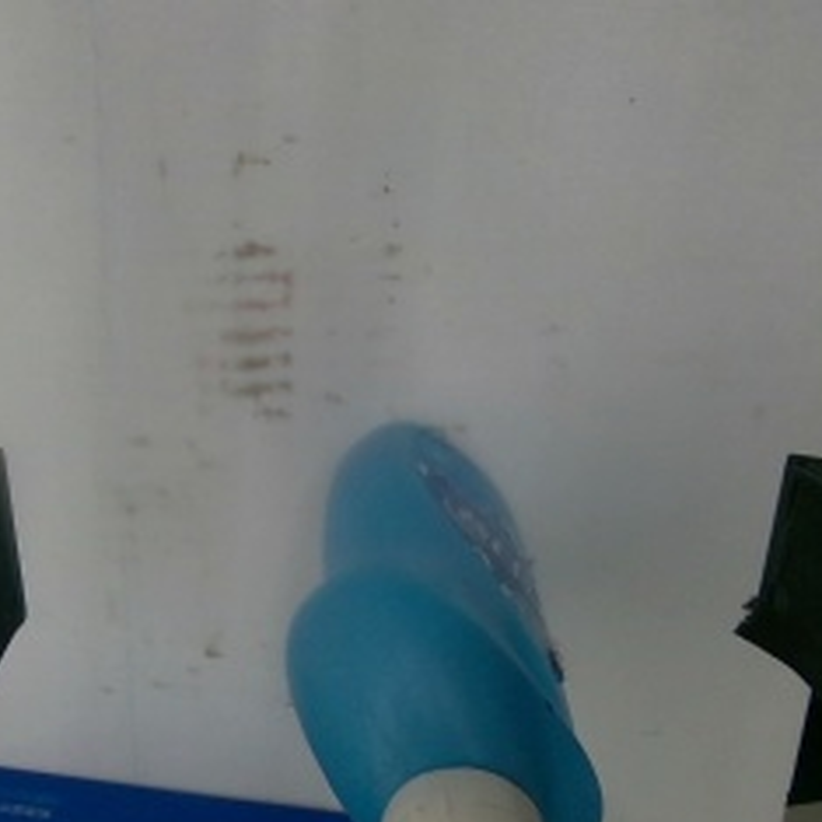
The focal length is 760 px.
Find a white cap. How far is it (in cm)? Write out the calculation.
Position in the image: (459, 802)
Edge pixels: (390, 804), (533, 804)
Apparent span = 533 - 390 = 143 px
Actual span ≈ 2.7 cm
Depth = focal length × actual span / apparent span = 760 × 2.7 / 143 = 14.3 cm
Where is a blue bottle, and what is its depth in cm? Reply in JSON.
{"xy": [424, 666], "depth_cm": 16.1}
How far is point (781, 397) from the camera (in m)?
0.288
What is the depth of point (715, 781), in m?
0.330
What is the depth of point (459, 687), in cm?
15.8
